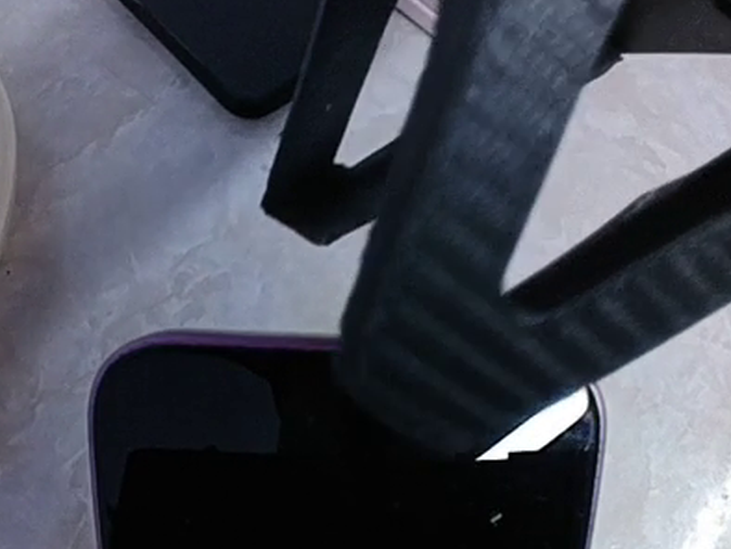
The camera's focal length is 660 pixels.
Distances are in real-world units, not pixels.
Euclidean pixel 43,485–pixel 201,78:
167 millimetres
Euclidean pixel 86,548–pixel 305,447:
147 millimetres
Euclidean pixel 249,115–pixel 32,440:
146 millimetres
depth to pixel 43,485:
192 millimetres
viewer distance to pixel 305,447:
82 millimetres
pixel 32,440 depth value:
197 millimetres
